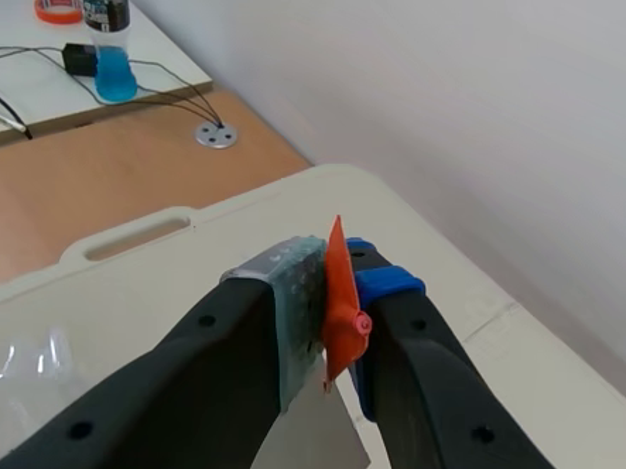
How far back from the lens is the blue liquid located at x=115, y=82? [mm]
Around 967 mm.
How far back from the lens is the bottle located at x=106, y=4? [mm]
Around 855 mm.
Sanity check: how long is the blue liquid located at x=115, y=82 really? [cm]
Somewhere around 9.2 cm.
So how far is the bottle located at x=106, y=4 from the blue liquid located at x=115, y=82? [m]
Roughly 0.148 m.
